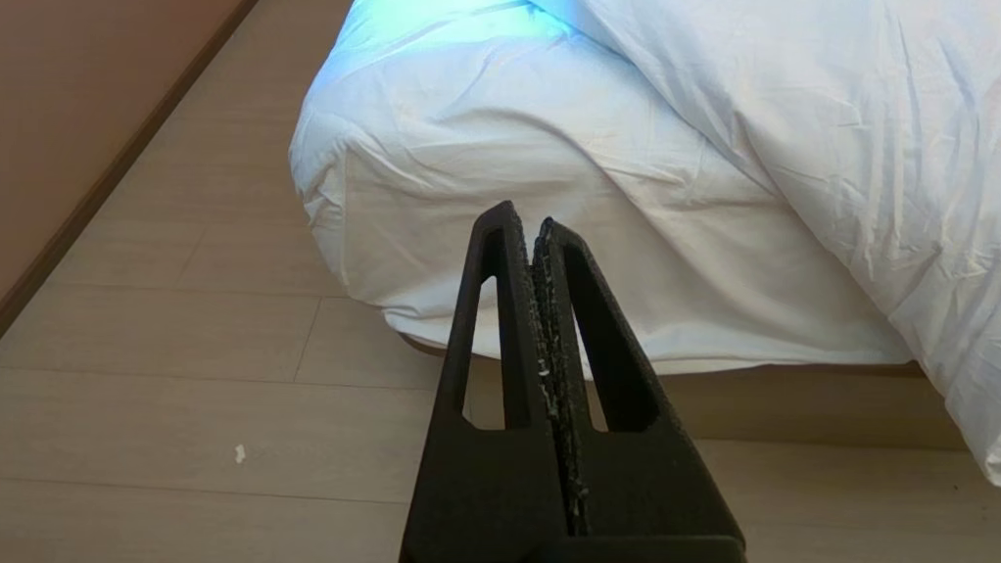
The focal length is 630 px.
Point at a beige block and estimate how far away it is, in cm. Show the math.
Pixel: (88, 329)
Opposite edges: (14, 324), (304, 339)
Span in pixels = √((304 − 14)² + (339 − 324)²) = 290 px
Real span ≈ 52.8 cm
Depth = focal length × real span ÷ span in pixels = 630 × 52.8 ÷ 290 = 114.7 cm
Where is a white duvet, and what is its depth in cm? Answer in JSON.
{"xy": [872, 45], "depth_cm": 53.6}
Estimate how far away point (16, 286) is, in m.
1.130
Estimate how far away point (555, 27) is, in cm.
68.8
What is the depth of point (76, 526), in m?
0.872
